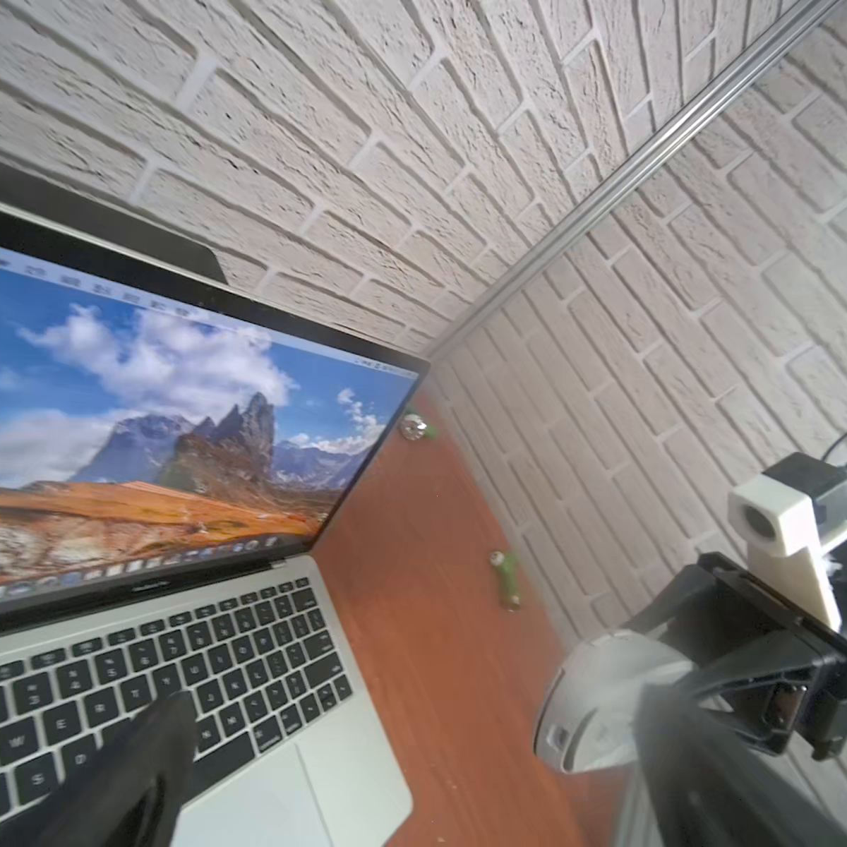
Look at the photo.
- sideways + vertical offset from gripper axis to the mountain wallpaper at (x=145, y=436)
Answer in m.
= 0.140 left, 0.021 down
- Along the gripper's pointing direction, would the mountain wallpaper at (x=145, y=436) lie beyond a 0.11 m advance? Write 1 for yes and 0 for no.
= 1
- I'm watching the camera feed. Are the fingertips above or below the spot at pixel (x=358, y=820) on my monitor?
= above
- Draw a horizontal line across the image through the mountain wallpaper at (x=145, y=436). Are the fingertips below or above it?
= below
